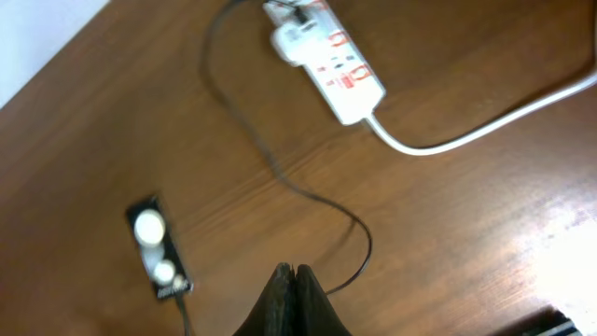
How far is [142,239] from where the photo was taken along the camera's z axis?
0.493m

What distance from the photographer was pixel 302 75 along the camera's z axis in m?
0.434

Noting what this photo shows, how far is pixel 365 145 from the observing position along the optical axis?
41.3cm

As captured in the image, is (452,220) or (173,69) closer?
(452,220)

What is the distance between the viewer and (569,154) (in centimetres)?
35.6

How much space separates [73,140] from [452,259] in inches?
25.15

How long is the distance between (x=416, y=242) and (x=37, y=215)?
0.656m

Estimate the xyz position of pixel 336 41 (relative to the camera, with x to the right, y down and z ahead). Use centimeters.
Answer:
(5.3, -16.5, 39.8)

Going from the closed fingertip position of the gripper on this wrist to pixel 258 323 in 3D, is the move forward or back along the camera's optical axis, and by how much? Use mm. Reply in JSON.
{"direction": "back", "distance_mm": 36}

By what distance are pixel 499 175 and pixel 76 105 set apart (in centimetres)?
67.3

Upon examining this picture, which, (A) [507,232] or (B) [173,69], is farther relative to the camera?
(B) [173,69]

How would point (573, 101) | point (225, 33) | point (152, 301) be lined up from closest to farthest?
point (573, 101)
point (225, 33)
point (152, 301)

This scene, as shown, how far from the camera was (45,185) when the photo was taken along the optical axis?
551 millimetres

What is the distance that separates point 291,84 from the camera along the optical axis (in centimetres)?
43.8

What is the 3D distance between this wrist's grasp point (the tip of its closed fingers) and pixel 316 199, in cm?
33.5

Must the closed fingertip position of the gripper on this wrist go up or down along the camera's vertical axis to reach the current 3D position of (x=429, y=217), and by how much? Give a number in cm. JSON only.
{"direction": "down", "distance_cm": 3.1}

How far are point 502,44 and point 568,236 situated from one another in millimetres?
246

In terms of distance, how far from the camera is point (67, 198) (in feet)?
1.767

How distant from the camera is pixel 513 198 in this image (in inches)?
14.56

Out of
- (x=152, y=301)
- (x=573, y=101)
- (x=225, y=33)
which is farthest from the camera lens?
(x=152, y=301)

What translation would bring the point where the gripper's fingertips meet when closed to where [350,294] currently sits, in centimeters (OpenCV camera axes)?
(7.5, 14.1, 32.3)

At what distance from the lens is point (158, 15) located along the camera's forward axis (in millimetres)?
493

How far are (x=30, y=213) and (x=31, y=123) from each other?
0.167 meters

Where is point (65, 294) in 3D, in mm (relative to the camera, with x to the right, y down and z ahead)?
(-414, 229, 540)

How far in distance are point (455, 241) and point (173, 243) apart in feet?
1.354

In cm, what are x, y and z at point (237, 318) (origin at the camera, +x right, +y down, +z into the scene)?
(-8.9, 23.1, 45.9)
